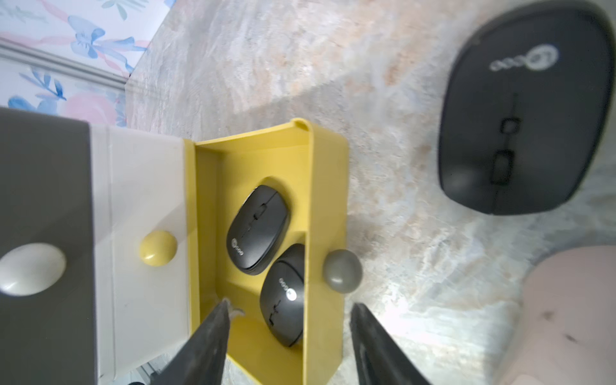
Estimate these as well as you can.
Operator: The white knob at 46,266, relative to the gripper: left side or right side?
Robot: It's left for the white knob at 46,266.
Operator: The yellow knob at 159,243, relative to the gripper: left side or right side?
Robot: It's left for the yellow knob at 159,243.
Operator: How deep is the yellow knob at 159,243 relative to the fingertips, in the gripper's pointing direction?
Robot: 8.7 cm or so.
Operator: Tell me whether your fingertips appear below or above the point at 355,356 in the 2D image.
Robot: In the 2D image, the fingertips are above the point at 355,356.
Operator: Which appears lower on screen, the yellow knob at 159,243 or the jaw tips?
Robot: The jaw tips are lower in the picture.
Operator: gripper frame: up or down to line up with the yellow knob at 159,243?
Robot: It's down in the gripper's frame.
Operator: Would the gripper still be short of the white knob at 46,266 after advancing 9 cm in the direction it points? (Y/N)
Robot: N
